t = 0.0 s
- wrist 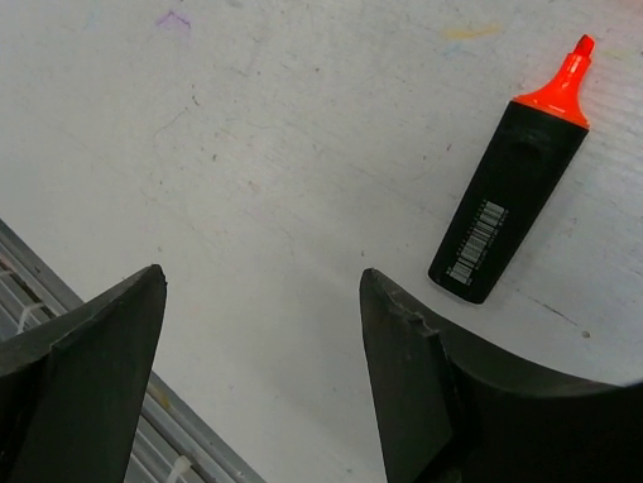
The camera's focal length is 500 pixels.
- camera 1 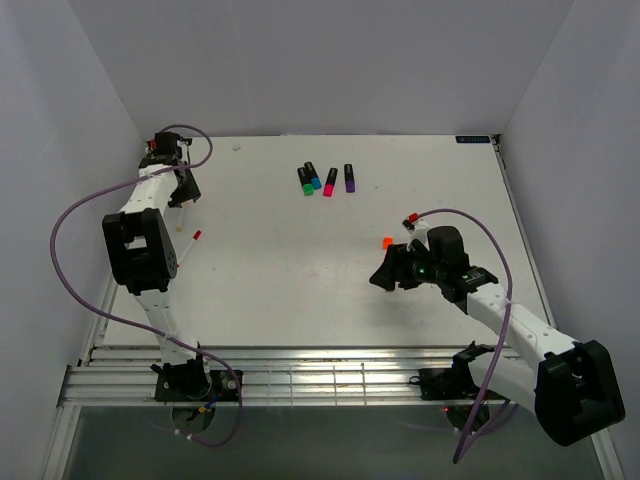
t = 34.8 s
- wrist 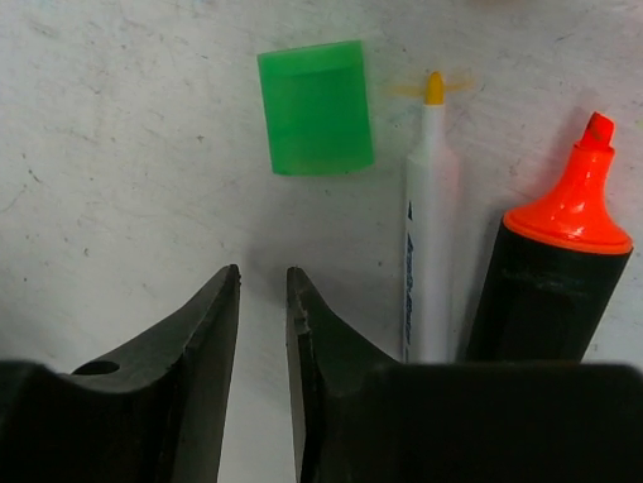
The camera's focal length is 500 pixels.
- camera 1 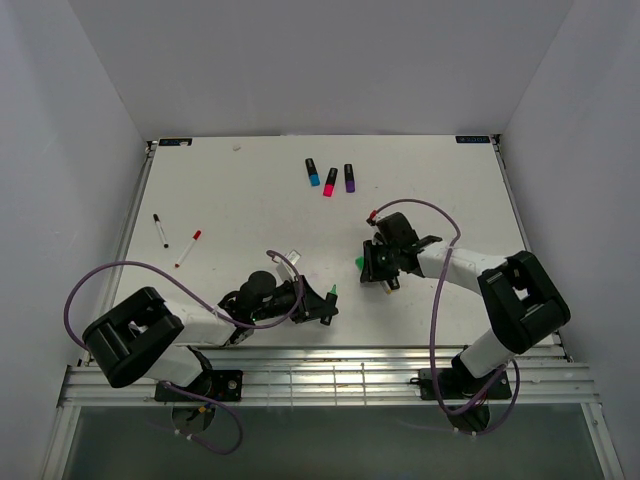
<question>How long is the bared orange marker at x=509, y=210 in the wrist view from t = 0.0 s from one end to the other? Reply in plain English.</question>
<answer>I'd say 99 mm.</answer>
